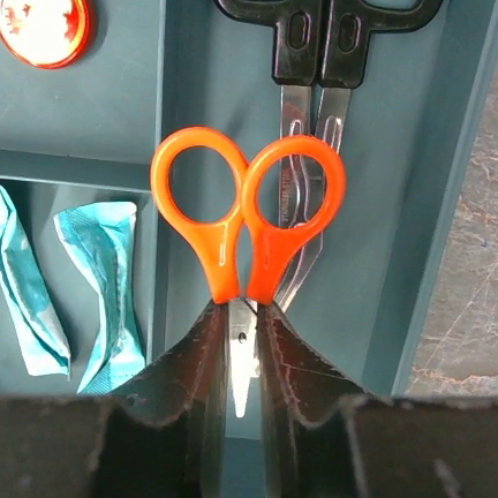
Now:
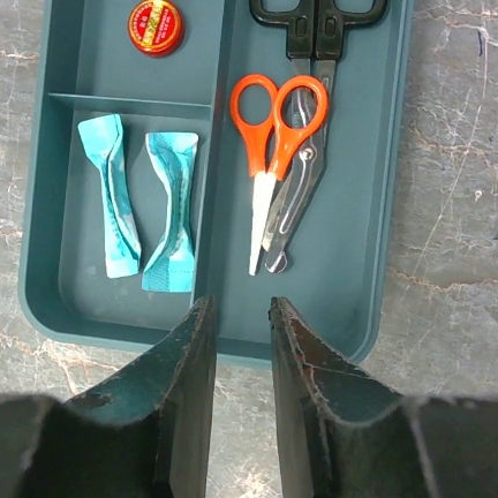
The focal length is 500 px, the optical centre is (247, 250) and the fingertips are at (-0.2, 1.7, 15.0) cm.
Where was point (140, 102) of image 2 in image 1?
[35, 158]
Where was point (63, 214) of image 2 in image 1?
out of view
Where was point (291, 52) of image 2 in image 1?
[280, 73]
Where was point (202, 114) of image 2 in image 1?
[137, 174]
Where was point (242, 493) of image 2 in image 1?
out of view
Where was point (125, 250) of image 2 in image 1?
[48, 349]
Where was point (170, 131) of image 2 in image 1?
[90, 202]
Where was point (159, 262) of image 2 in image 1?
[98, 371]
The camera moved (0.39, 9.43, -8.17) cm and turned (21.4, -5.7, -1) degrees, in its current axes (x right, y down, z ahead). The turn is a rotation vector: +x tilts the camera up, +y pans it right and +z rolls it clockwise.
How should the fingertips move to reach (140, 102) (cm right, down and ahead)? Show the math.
Same point in image 1: (35, 158)
Lens distortion: small
Corrected for the turn = (35, 158) rotated by (-21.4, 5.7, 1) degrees = (92, 344)
Disparity in y = 344 - 102 = 242 px
Pixels from centre = 344 - 250 = 94 px
Depth = (focal length · move down - pixels from centre · move ahead) / disparity = (500 · 9.43 - 94 · (-8.17)) / 242 = (4715 - (-767.98)) / 242 = 5482.98 / 242 = 22.7 cm
Right of the camera = (x - centre x) · depth / focal length = (140 - 247) · 22.7 / 500 = -4.9 cm
Down from the camera = (y - centre y) · depth / focal length = (102 - 250) · 22.7 / 500 = -6.7 cm
Offset = (right, down, depth) - fingertips = (-4.9, -6.7, 22.7) - (-0.2, 1.7, 15.0) = (-4.7, -8.4, 7.7) cm
Between the fingers? no
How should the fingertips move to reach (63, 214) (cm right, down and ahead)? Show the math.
Same point in image 1: out of view, so can't triangulate
Depth by eye ≈ 24.2 cm
Right of the camera = (x - centre x) · depth / focal length = (63 - 247) · 24.2 / 500 = -8.9 cm
Down from the camera = (y - centre y) · depth / focal length = (214 - 250) · 24.2 / 500 = -1.7 cm
Offset = (right, down, depth) - fingertips = (-8.9, -1.7, 24.2) - (-0.2, 1.7, 15.0) = (-8.7, -3.4, 9.2) cm
Between the fingers? no
